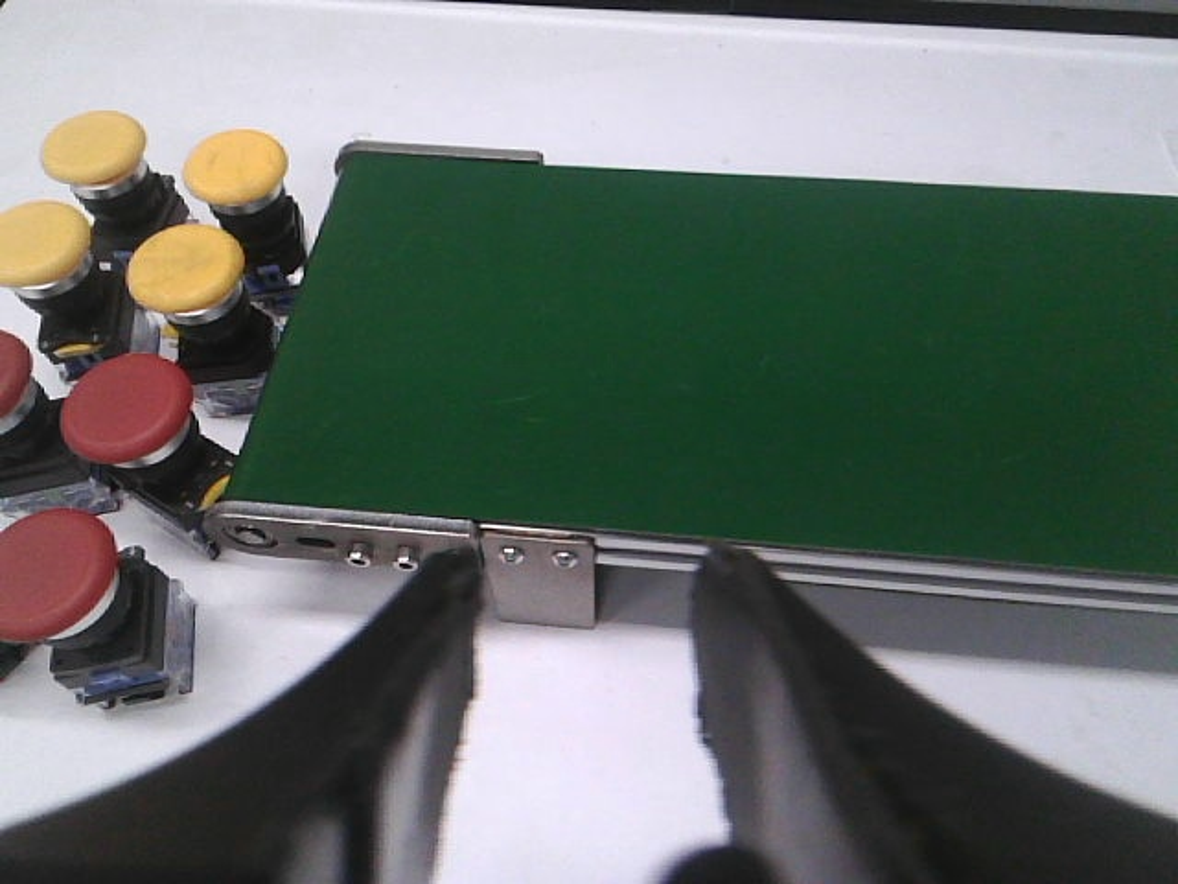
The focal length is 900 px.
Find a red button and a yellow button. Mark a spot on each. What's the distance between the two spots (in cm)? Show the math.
Red button: at (59, 557), depth ≈ 25.0 cm
Yellow button: at (43, 234), depth ≈ 31.6 cm
Gap in the image plane ≈ 11.0 cm
Depth gap = 31.6 - 25.0 = 6.6 cm
Straight-line distance = √(gap in the image plane² + depth gap²) = √(11.0² + 6.6²) = 12.8 cm
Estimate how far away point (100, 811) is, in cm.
6.3
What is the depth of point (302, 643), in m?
0.314
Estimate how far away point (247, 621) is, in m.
0.319
